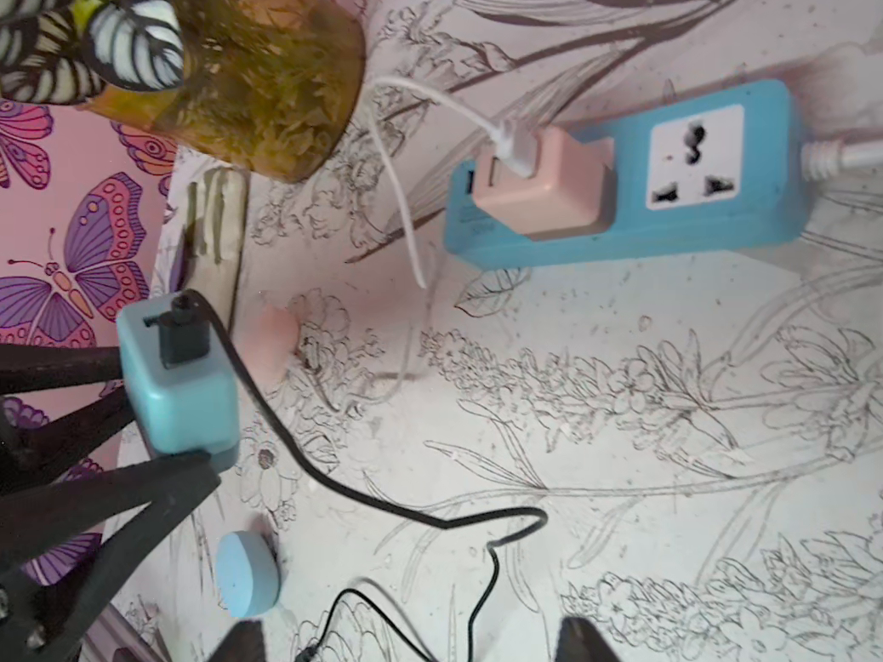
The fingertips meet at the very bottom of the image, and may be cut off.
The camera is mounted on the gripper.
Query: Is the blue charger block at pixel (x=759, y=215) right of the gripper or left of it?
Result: Right, I think.
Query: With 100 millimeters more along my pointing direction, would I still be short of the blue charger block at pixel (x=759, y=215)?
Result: Yes
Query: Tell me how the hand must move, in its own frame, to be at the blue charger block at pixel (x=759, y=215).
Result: It's 123 millimeters right, 30 millimeters up and 136 millimeters forward.
